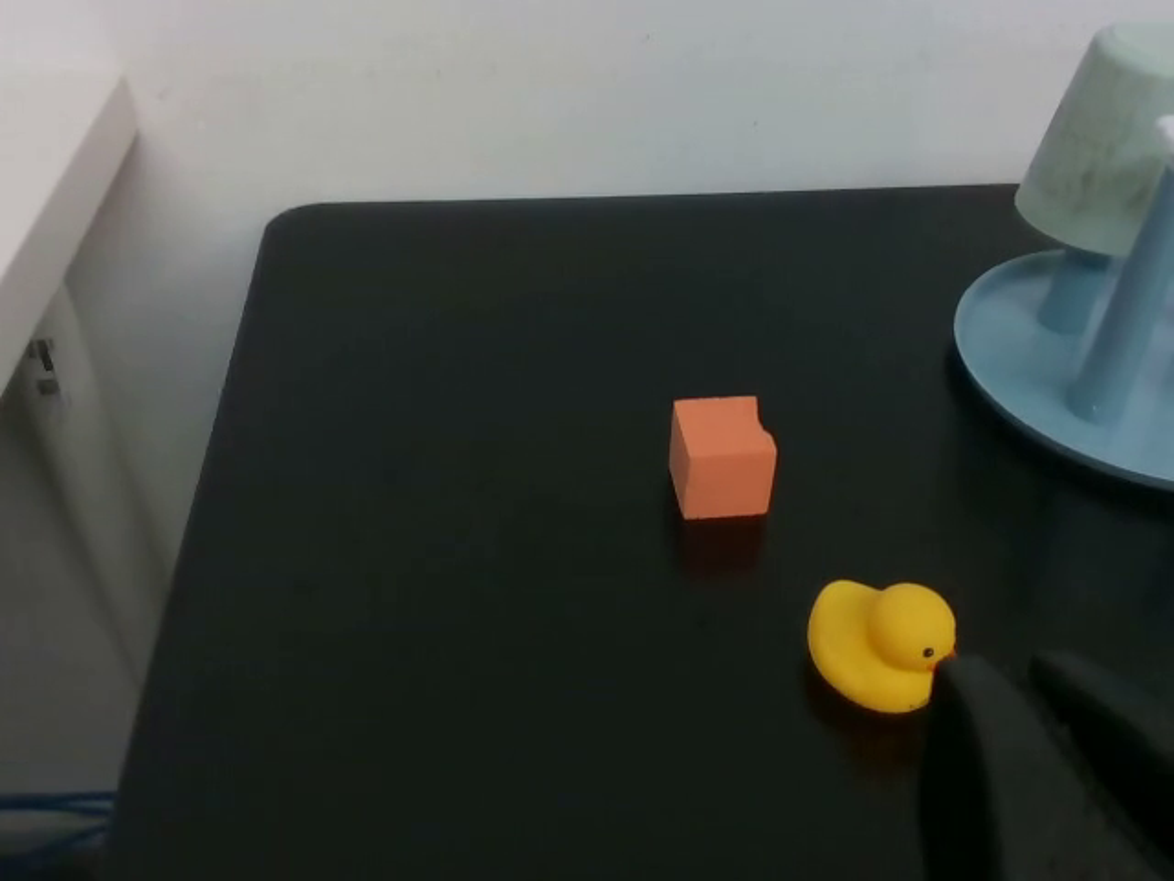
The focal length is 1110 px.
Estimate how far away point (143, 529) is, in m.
0.871
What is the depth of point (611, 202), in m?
0.730
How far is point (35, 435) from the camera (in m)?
0.791
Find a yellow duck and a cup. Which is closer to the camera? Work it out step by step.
Yellow duck: pixel (881, 643), depth ≈ 40.9 cm
Cup: pixel (1105, 138), depth ≈ 52.6 cm
Depths: 40.9 < 52.6
Answer: yellow duck
